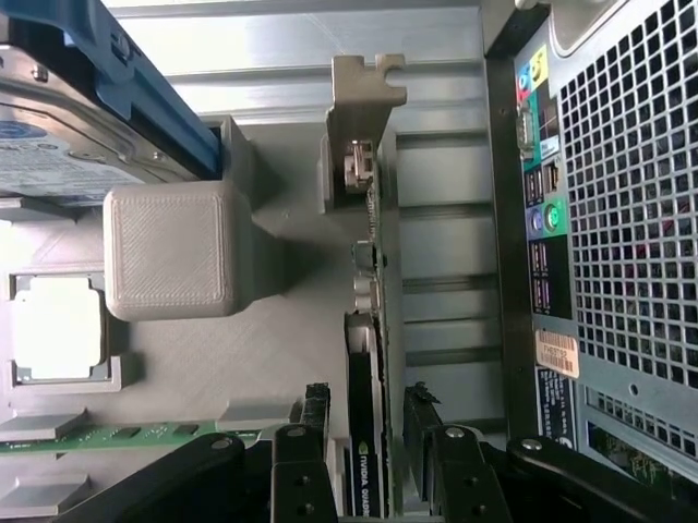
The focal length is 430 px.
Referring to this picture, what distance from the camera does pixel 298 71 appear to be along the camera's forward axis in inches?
9.31

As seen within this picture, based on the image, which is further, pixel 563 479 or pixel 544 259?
pixel 544 259

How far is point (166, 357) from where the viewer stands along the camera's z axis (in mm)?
225

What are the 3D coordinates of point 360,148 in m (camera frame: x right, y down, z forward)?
(0.004, -0.041, 0.149)

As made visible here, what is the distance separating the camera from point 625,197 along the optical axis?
0.15m

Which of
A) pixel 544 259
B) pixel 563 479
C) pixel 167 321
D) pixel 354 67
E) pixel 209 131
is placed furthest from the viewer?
pixel 167 321

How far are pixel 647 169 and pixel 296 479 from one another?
13.8cm

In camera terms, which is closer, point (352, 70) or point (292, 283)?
point (352, 70)

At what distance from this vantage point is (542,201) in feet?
0.66

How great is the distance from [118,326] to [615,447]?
9.54 inches

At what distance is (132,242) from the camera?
8.8 cm

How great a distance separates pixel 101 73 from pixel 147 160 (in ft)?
0.18

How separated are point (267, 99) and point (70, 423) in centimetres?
19.5

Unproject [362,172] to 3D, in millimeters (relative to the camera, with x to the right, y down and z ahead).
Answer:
(5, -33, 151)

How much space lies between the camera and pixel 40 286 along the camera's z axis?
0.690ft

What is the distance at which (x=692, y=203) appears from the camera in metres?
0.12

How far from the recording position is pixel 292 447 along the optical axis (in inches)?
3.80
